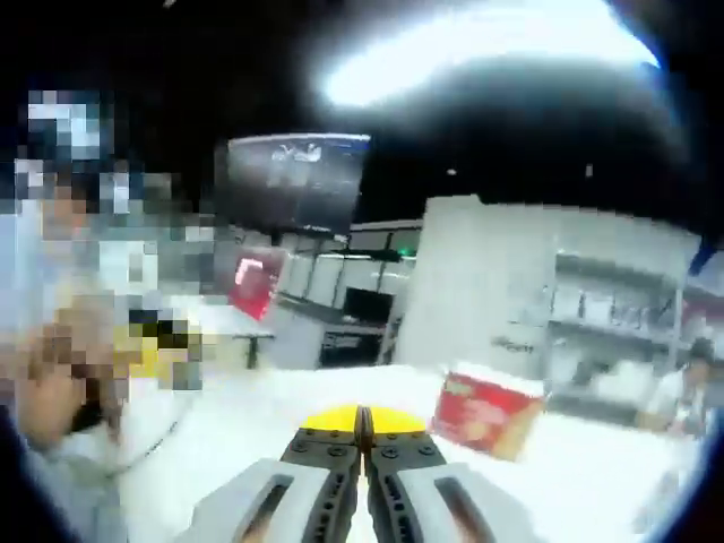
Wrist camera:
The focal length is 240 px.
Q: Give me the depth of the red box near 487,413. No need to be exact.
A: Maybe 43 cm.
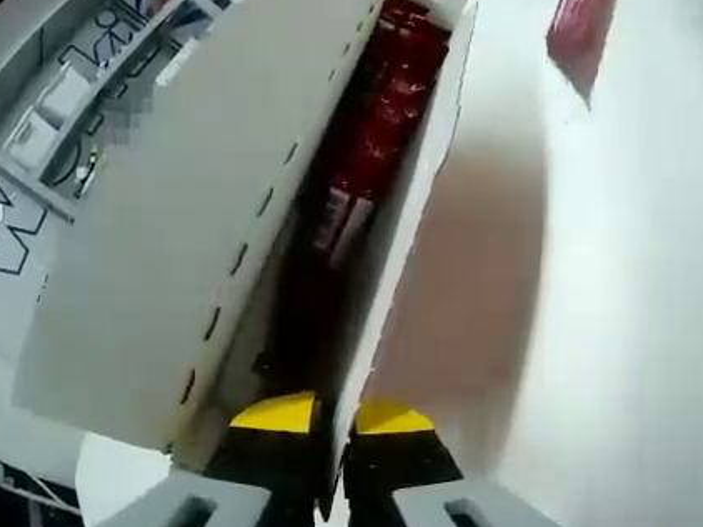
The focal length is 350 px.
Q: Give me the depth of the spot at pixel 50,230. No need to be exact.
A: Maybe 156 cm.
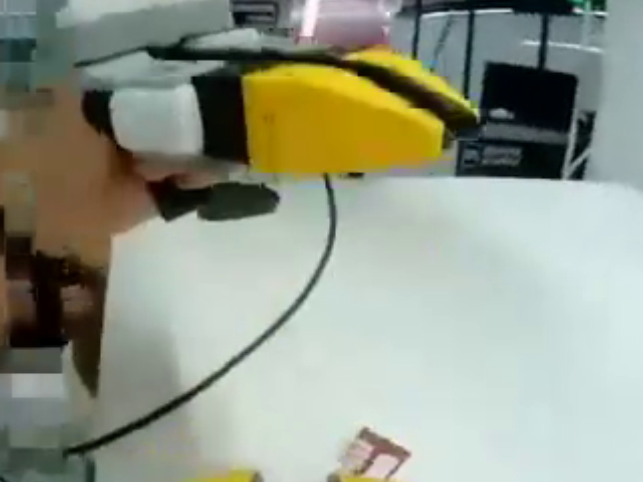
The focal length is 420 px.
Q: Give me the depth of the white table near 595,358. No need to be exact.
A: Maybe 26 cm.
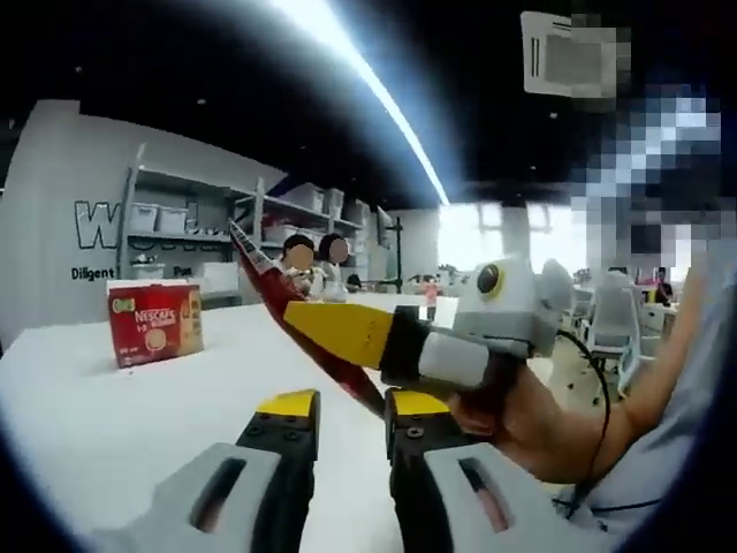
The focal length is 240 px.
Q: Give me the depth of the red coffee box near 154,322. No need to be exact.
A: Maybe 38 cm.
